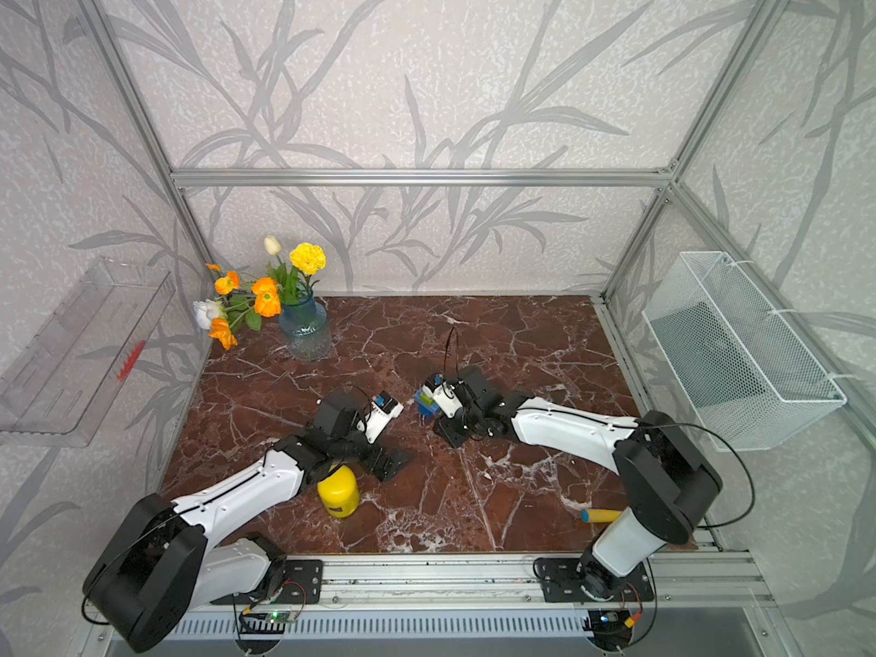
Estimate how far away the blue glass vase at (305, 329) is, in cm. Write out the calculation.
Physical size ≈ 11.1 cm
Opposite edges: (283, 335), (327, 323)
Size in the image = √((327 − 283)² + (335 − 323)²) = 46 px
Focal length ≈ 400 px
Depth = focal length × physical size ÷ size in the image = 400 × 11.1 ÷ 46 = 96.5 cm
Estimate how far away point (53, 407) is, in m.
0.626
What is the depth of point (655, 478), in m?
0.458
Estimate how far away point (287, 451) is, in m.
0.618
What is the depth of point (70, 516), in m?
0.699
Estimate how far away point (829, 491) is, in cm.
64.0
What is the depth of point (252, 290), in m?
0.712
